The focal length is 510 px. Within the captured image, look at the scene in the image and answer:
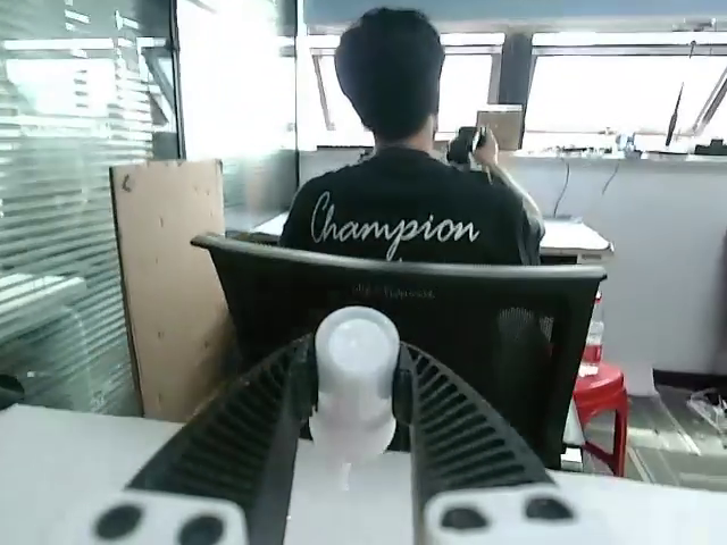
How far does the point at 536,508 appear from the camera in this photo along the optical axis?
0.075 metres

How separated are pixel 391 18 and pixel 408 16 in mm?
30

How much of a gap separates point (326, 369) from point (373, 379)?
0.040 feet

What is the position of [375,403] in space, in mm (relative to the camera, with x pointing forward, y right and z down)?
(134, 1, 34)

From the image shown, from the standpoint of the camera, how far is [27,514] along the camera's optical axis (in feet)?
1.712

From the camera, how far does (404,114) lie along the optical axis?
87.8 centimetres

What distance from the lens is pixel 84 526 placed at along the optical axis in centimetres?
7.0

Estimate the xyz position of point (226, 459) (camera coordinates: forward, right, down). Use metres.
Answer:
(0.089, -0.025, 0.032)

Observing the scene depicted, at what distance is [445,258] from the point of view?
80.5cm

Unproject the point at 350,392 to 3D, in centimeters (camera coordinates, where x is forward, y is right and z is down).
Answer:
(13.2, -0.6, 3.1)

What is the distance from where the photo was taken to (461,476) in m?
0.086

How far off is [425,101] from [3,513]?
0.804 metres

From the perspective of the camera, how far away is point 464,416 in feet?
0.334

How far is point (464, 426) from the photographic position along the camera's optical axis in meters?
0.098

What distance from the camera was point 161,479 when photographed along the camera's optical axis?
8.3 centimetres

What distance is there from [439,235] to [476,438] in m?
0.731
